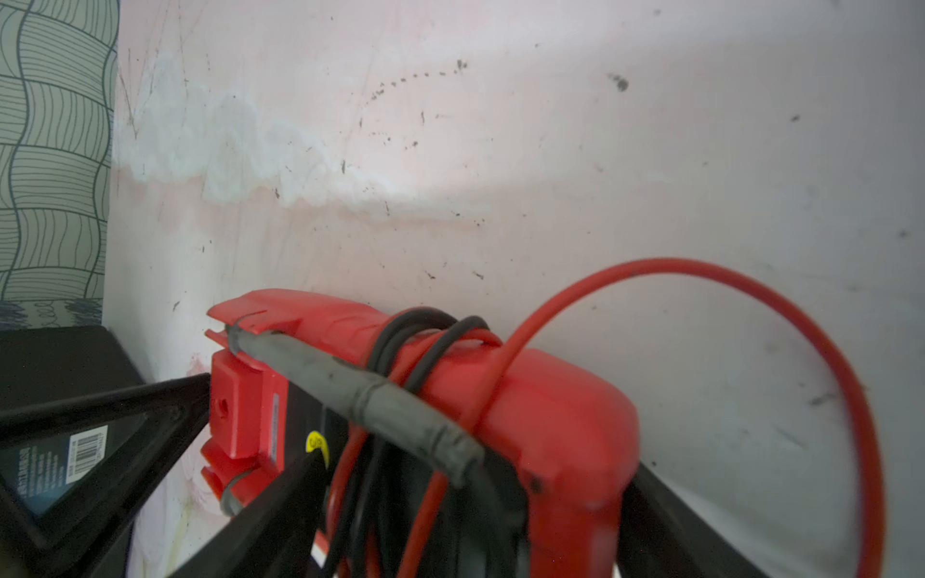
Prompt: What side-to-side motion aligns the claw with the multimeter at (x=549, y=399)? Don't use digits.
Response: two centimetres to the right

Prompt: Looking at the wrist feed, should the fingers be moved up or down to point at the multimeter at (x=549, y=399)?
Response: up

